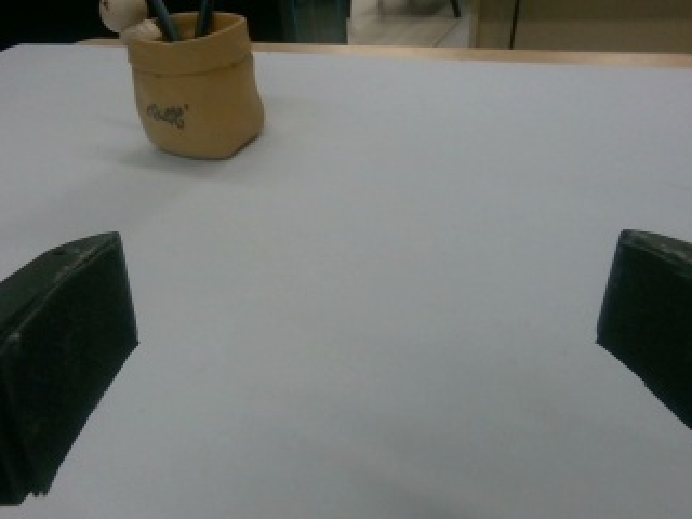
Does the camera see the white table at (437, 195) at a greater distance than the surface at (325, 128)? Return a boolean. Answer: false
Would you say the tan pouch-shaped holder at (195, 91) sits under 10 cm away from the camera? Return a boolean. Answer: false
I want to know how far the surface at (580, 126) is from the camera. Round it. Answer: Its depth is about 30 cm.
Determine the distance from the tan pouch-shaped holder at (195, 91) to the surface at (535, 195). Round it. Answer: Close to 21 cm.
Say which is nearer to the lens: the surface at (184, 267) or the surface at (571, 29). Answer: Pretty sure it's the surface at (184, 267).
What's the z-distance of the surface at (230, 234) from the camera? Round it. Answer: Somewhere near 25 cm.
